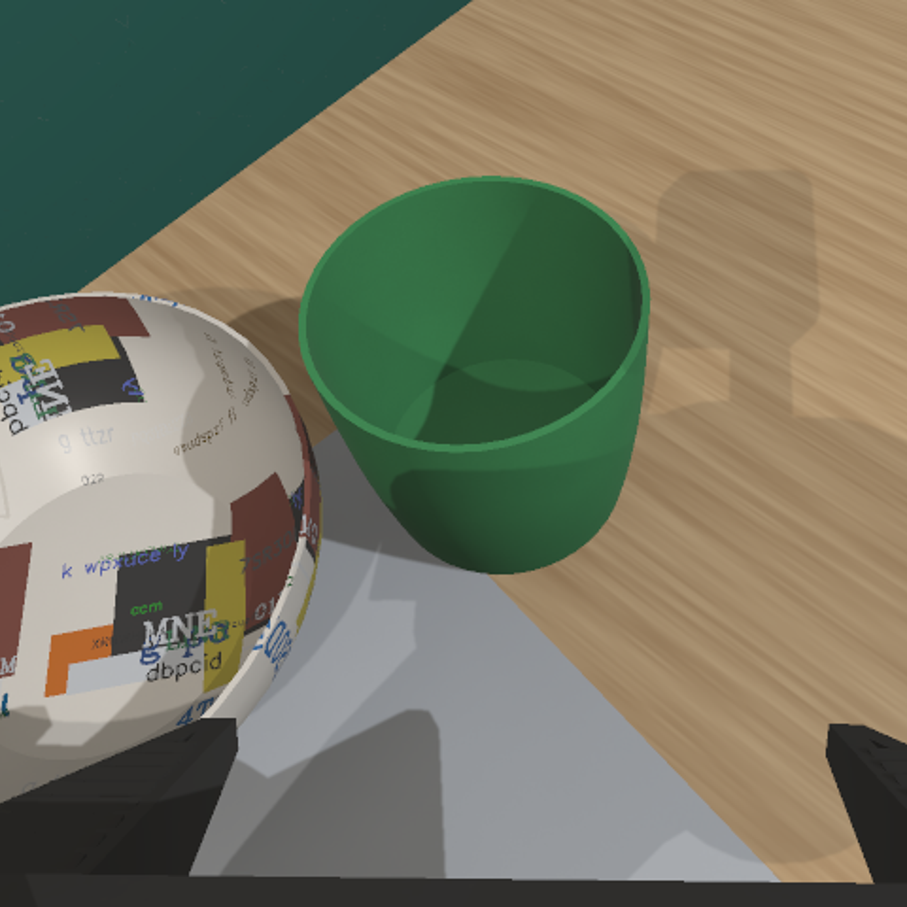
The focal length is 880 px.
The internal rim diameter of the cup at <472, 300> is 0.067 m.
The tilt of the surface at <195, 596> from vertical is 90 degrees.
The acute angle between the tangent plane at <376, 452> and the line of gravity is 1 degree.
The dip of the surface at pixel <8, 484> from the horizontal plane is 38 degrees.
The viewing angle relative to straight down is 32 degrees.
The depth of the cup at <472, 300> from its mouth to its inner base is 0.060 m.
